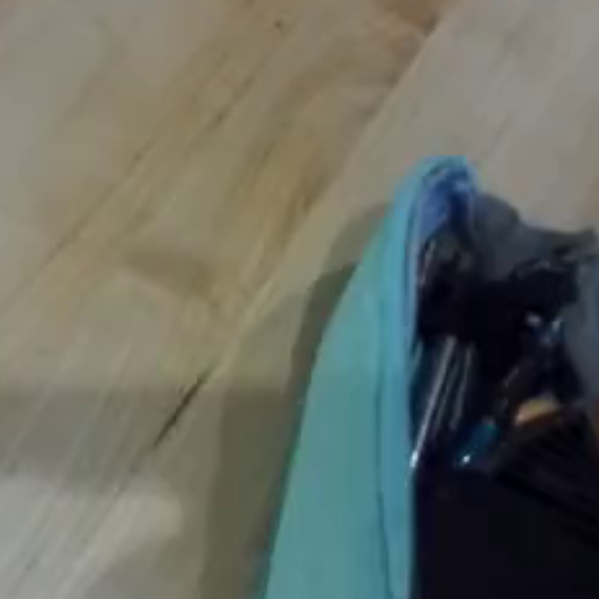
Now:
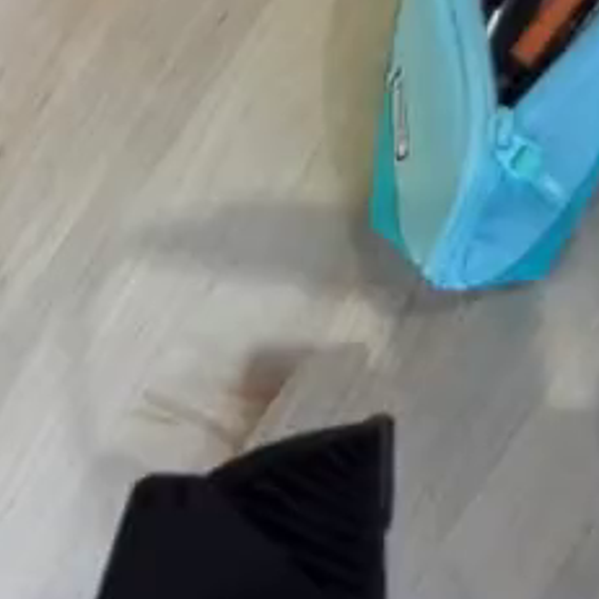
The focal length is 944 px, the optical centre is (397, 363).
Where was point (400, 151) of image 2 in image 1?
out of view
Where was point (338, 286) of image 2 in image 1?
out of view
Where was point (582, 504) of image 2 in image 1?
out of view
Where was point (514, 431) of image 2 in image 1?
out of view
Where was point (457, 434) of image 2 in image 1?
out of view
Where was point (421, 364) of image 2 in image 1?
out of view
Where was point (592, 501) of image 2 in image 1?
out of view
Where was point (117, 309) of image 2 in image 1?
out of view
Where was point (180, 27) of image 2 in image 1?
out of view
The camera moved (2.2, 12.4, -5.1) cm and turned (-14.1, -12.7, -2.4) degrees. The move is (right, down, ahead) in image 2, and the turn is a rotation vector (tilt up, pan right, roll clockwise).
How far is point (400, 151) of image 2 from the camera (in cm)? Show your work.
Match in image 1: out of view, so can't triangulate
Depth ~ 35.2 cm
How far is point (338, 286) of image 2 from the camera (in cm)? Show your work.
Match in image 1: out of view, so can't triangulate
Depth ~ 38.9 cm
